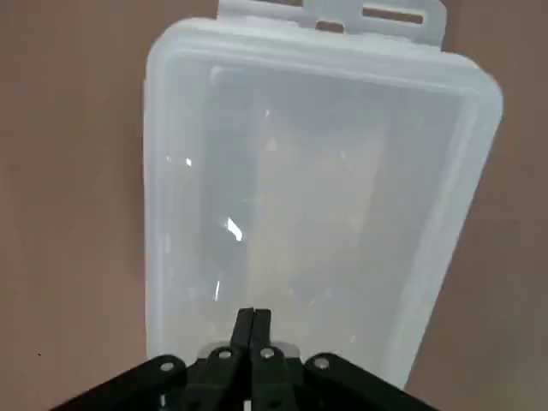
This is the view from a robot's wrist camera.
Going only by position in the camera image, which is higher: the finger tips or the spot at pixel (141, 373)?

the finger tips

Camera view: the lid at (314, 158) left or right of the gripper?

right

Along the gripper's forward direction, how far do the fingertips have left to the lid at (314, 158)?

108 mm

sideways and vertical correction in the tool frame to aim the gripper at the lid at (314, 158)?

38 mm to the right / 79 mm up

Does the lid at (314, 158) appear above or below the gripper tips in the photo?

above

